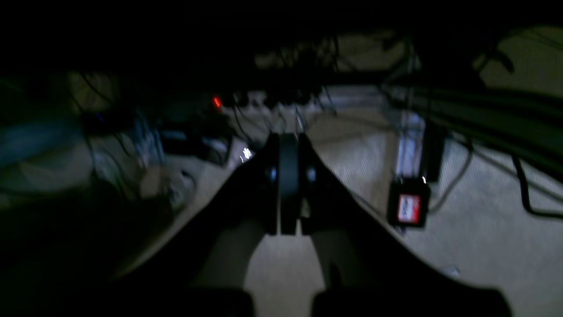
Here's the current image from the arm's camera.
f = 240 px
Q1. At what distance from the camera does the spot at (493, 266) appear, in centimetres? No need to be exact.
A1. Roughly 62 centimetres.

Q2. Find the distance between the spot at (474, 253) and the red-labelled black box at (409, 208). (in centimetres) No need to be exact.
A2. Straight line: 25 centimetres.

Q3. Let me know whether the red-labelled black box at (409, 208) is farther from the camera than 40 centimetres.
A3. Yep.

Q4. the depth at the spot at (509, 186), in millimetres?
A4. About 545 millimetres from the camera.

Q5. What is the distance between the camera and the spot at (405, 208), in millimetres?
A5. The spot at (405, 208) sits about 558 millimetres away.

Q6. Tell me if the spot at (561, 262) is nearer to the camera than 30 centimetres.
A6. Nope.

